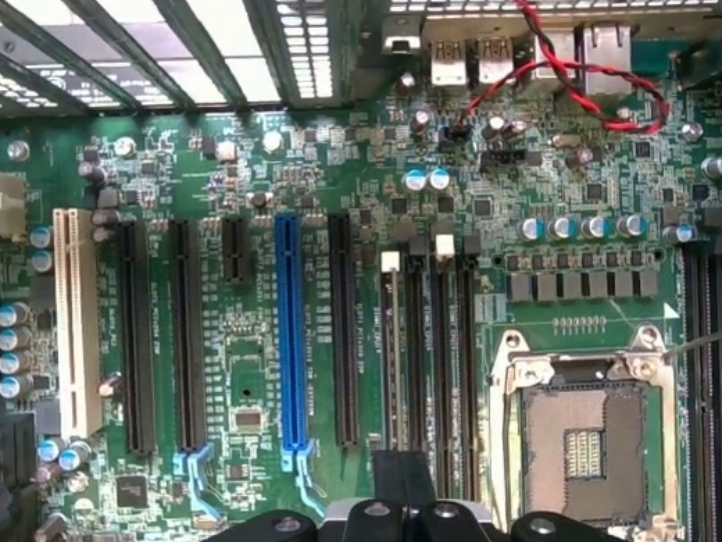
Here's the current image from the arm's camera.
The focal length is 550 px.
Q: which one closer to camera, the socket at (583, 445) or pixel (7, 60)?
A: Pixel (7, 60).
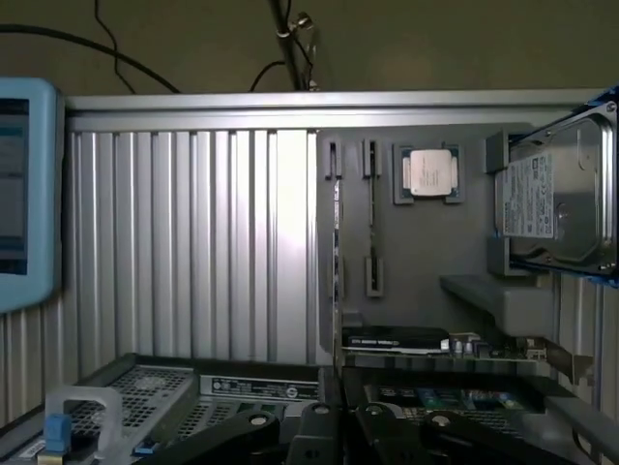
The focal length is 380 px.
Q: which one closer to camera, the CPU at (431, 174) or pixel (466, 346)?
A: Pixel (466, 346).
